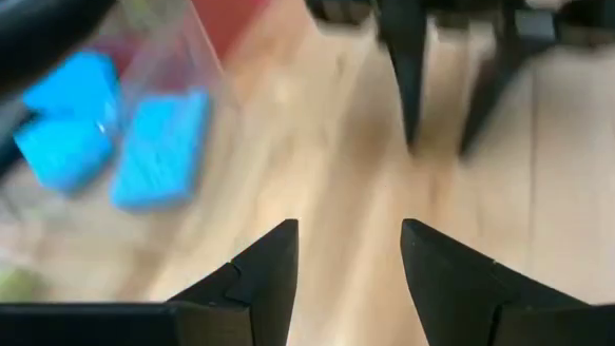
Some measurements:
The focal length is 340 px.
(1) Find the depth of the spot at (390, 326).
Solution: 17.6 centimetres
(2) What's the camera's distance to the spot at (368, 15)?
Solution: 20.1 centimetres
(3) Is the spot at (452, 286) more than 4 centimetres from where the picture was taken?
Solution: Yep
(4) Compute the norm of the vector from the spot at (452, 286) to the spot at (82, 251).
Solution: 28.3 centimetres
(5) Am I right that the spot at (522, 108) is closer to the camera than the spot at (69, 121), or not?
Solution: Yep
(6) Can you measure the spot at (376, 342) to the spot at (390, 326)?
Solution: 1.1 centimetres
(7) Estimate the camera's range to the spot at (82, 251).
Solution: 26.6 centimetres
